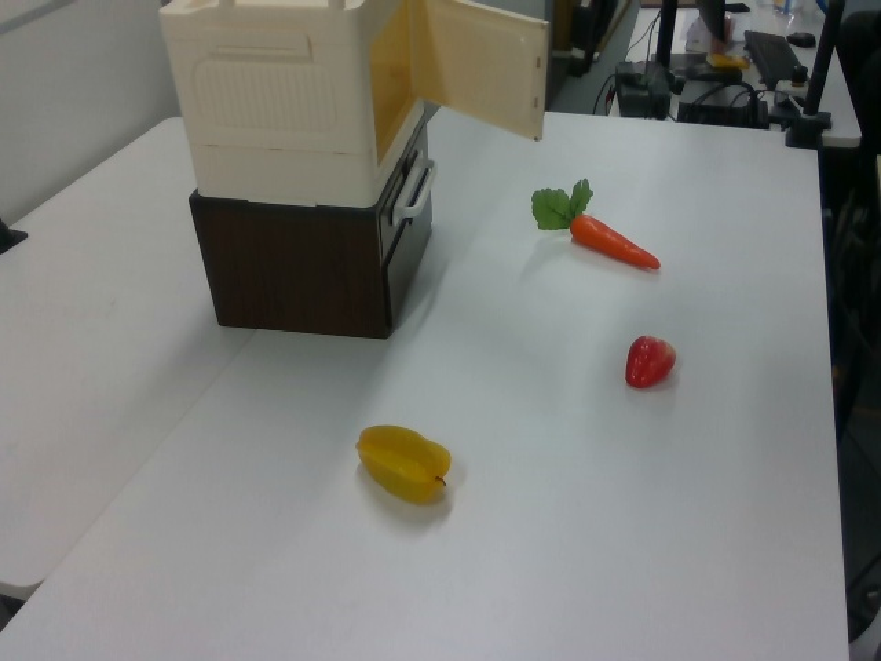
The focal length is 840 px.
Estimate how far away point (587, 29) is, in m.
1.03
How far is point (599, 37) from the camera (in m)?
1.09
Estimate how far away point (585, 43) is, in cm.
104.4
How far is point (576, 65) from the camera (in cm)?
108.3
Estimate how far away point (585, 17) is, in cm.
101.4
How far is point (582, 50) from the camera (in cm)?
106.8
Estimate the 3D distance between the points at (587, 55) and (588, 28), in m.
0.06
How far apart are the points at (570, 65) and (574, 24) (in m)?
0.06
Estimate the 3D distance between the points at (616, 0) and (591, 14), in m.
0.07
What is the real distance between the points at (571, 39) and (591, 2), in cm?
5.2
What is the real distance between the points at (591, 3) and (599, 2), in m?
0.02
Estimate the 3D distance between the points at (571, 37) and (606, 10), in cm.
5.3
